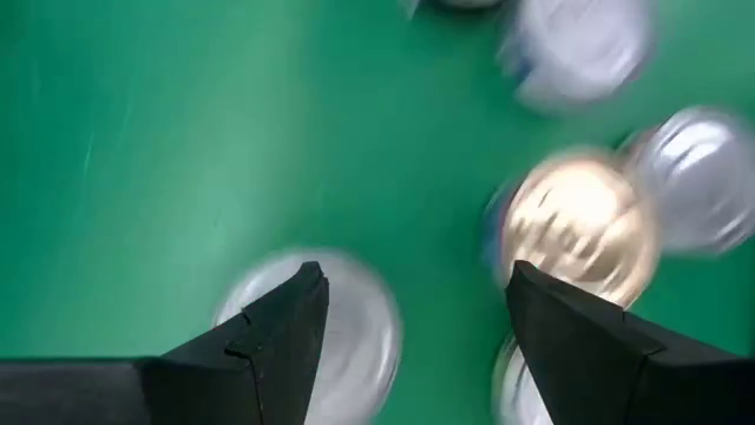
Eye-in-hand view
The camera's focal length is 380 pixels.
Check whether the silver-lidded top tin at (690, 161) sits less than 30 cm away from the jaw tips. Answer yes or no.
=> yes
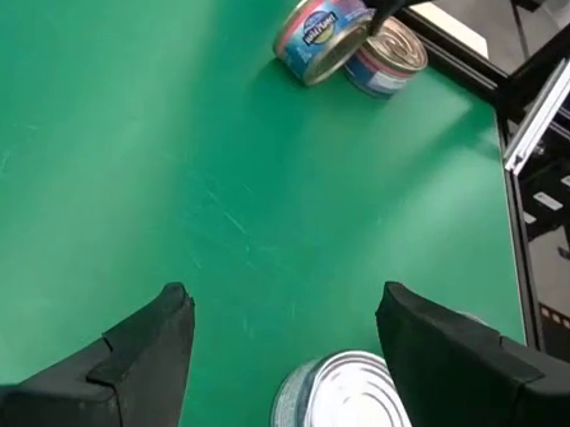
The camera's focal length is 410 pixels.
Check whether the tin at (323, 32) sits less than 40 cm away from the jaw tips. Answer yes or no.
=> yes
